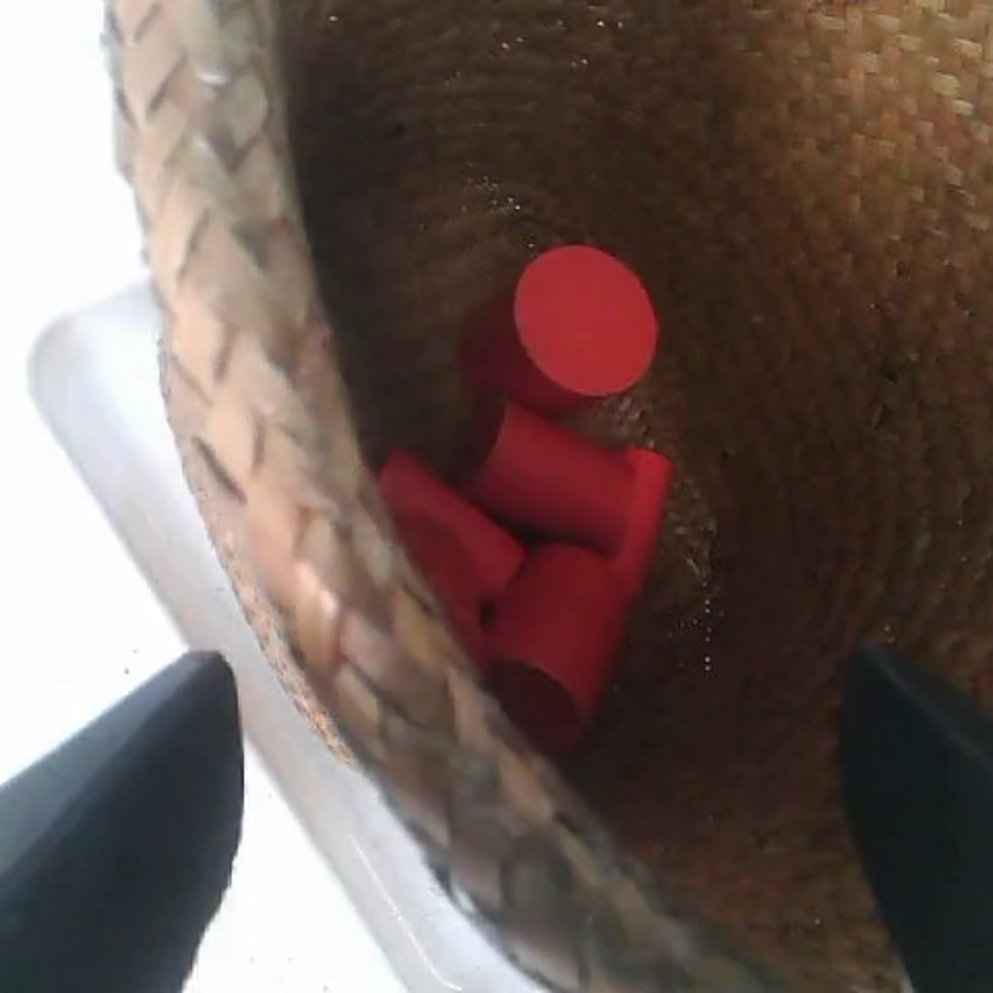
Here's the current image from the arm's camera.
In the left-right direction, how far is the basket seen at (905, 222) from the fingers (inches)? Right: 4 in
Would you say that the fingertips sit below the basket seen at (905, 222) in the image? Yes
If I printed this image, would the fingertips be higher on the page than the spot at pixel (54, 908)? Yes
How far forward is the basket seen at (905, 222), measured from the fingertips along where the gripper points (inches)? 8 in
